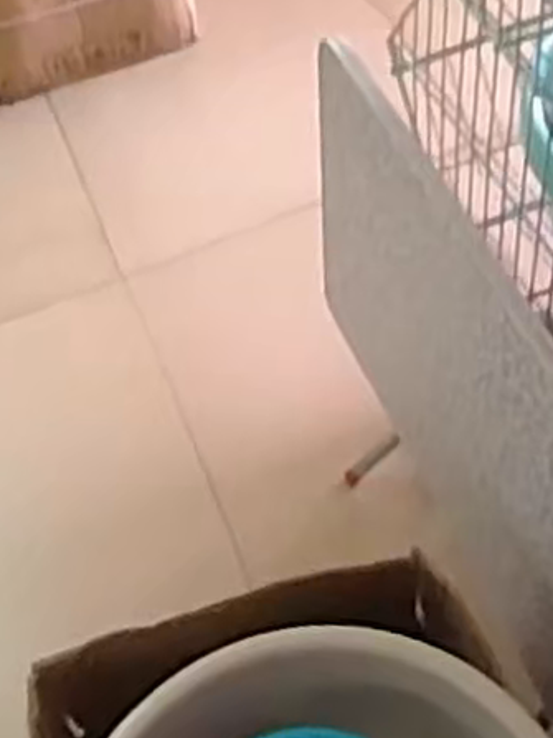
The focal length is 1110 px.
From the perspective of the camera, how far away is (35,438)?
156.3 cm

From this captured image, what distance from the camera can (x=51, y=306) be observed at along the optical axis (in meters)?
1.670

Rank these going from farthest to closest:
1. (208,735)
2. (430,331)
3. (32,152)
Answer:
1. (32,152)
2. (430,331)
3. (208,735)

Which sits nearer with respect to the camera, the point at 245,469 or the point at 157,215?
the point at 245,469

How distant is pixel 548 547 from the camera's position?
0.866 m

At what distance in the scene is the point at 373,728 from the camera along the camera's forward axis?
0.853 m

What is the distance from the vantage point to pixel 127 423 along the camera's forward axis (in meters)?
1.565

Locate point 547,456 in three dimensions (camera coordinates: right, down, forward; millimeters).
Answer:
(196, 63, 805)

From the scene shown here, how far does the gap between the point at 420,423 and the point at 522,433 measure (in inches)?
11.17

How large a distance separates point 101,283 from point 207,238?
0.563 feet

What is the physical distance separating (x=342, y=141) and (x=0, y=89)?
3.388 feet

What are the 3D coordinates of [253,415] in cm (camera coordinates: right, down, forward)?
(-3.1, 6.1, 152.1)

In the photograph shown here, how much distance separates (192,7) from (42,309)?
62.1cm

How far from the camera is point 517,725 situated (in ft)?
2.634

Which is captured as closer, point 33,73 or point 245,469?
point 245,469

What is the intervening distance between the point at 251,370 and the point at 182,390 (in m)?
0.103

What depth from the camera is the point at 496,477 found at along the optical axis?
94.1 centimetres

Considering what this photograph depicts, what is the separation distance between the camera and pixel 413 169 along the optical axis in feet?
2.822

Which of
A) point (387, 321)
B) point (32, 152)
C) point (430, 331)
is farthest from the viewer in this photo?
point (32, 152)

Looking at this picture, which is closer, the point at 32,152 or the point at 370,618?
the point at 370,618

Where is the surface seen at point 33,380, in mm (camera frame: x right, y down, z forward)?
(-344, 14, 1605)

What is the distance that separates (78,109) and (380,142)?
3.502 feet

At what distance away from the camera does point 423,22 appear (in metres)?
1.009
